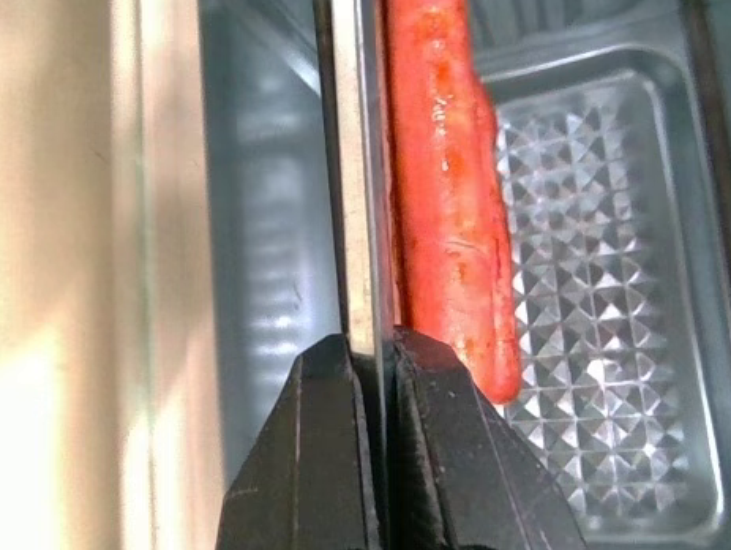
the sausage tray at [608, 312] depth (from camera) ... 35cm
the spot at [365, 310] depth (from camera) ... 9cm
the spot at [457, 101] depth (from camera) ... 11cm
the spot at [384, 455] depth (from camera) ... 8cm
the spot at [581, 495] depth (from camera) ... 33cm
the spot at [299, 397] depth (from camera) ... 8cm
